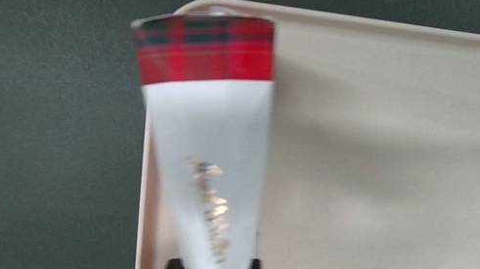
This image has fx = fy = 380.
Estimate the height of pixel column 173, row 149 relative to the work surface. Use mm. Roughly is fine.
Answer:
96 millimetres.
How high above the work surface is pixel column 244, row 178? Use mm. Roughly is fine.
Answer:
97 millimetres.
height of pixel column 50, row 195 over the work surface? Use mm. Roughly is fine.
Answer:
0 millimetres.
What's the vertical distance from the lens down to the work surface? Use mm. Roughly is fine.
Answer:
212 millimetres.
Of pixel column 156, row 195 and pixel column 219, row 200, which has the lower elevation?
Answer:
Pixel column 156, row 195.
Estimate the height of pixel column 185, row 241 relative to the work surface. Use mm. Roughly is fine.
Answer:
97 millimetres.
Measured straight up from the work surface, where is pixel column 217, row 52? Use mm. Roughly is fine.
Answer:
97 millimetres.
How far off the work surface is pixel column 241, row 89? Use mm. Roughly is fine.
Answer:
97 millimetres.
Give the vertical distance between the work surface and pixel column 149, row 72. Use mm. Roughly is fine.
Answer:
93 millimetres.
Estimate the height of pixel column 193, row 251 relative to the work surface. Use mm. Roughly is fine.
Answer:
99 millimetres.
